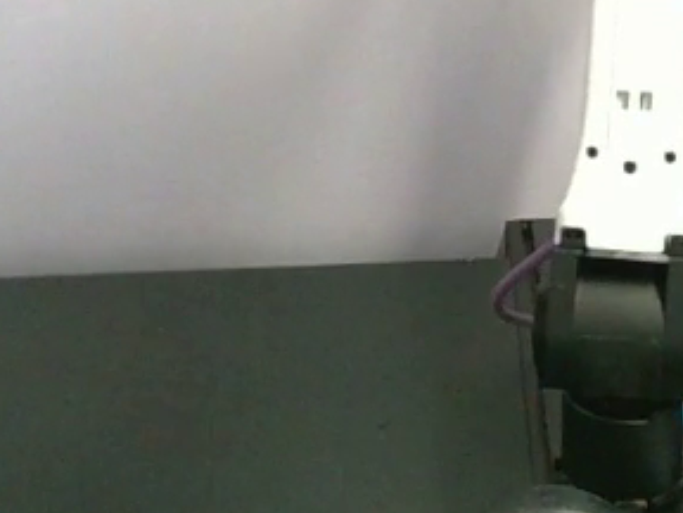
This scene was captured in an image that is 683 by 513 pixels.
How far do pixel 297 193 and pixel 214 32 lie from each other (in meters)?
0.136

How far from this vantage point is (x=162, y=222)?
830 millimetres

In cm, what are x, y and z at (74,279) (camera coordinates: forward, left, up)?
(79.5, 18.6, -1.4)

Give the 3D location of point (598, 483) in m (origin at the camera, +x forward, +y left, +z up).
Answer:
(0.492, -0.124, -0.109)

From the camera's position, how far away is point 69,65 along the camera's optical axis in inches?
30.68

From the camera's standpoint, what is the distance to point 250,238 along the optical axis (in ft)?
2.726

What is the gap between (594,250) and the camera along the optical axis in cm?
43.9

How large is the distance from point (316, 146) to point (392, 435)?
10.66 inches

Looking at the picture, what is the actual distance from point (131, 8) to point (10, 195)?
178 millimetres

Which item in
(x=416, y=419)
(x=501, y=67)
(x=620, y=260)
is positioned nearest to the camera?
(x=620, y=260)

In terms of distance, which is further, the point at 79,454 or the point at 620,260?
the point at 79,454

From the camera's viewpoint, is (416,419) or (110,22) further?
(110,22)

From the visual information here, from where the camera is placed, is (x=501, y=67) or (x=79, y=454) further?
(x=501, y=67)

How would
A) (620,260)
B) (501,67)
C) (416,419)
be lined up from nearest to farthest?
1. (620,260)
2. (416,419)
3. (501,67)

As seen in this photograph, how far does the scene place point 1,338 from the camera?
0.734m

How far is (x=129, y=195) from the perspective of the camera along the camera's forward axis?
2.699ft

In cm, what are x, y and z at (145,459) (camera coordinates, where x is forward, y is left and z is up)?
(60.5, 10.2, -10.9)

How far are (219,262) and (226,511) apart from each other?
0.311 m

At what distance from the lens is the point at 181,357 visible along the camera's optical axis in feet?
2.268

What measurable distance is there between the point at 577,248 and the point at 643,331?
0.046 m

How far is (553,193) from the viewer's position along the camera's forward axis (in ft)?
2.602

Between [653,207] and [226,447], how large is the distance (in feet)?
0.946

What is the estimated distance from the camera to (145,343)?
0.711 meters
